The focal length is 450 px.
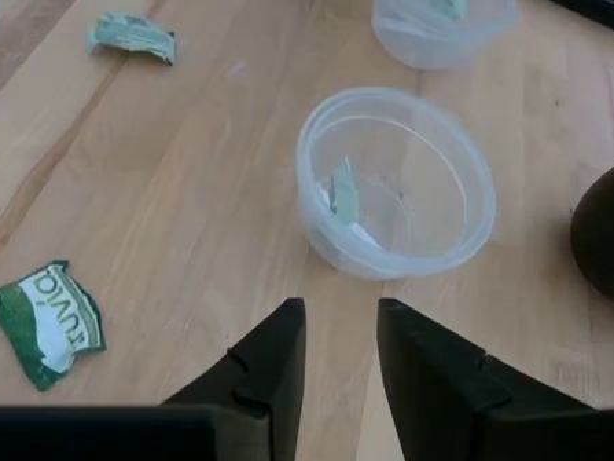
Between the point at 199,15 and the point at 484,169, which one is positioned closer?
the point at 484,169

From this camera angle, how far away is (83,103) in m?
0.25

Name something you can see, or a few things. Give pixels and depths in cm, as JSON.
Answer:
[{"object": "sachet", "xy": [342, 189], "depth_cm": 21.4}]

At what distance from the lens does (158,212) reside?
0.23 m

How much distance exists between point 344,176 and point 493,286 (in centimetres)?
12.8

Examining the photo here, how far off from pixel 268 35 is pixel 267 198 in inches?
5.28

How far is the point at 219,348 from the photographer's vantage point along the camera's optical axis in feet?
0.69

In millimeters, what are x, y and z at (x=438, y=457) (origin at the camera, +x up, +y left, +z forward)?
(-37, -21, 71)

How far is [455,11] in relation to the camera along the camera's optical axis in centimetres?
32.2

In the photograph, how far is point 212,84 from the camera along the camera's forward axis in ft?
0.92

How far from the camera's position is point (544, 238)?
0.30 m

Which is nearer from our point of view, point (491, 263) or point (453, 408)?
point (453, 408)

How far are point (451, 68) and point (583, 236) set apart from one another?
16.1cm

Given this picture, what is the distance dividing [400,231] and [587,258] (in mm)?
123

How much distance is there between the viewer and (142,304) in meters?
0.21

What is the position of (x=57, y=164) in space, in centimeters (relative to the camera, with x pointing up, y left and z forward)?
(3.4, 13.0, 22.7)

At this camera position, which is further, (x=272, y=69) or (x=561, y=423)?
(x=272, y=69)

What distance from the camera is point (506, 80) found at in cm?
37.2
